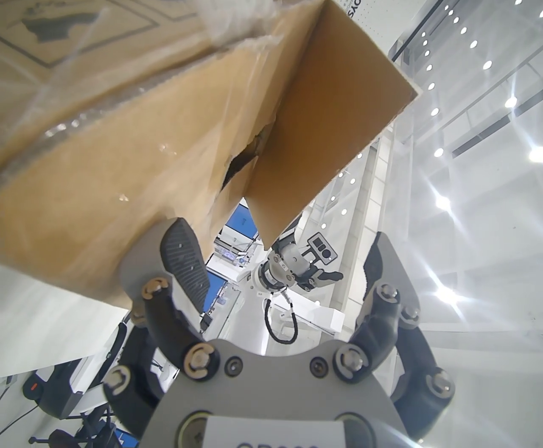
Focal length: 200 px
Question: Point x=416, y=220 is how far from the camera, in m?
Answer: 6.432 m

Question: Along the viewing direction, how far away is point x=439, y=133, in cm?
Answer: 609.0 cm

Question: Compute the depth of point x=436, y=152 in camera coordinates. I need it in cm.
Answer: 610.7 cm

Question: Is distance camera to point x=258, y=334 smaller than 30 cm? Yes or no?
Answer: no

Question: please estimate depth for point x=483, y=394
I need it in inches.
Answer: 130.7 in

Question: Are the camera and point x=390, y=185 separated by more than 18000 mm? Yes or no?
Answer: no

